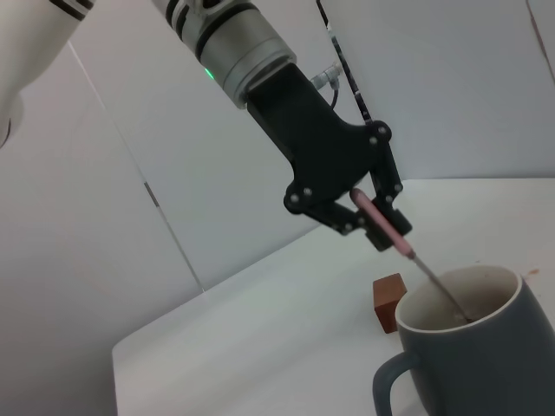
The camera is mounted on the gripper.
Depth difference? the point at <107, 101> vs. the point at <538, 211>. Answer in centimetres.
The point at <107, 101> is 20.0 centimeters farther back.
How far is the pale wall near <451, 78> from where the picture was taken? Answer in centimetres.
That's 75.2 centimeters.
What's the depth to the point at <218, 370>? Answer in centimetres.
Depth: 57.5 centimeters.
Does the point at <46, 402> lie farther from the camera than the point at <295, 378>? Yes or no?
Yes
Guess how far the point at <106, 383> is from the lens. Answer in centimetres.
Depth: 84.3 centimeters.
